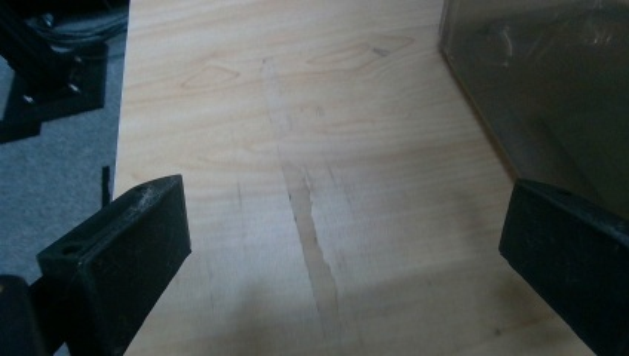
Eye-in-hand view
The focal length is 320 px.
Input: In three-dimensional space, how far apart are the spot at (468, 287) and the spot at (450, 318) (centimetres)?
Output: 1.3 cm.
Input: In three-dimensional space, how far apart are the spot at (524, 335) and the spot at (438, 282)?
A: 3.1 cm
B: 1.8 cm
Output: A
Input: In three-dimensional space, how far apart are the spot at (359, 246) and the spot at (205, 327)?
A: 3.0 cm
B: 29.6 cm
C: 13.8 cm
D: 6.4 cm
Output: D
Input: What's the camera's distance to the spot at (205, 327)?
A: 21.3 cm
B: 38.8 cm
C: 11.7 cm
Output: C
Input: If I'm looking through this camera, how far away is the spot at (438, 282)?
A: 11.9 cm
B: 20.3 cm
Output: A
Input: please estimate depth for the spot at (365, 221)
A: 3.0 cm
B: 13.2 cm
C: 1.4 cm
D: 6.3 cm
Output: B
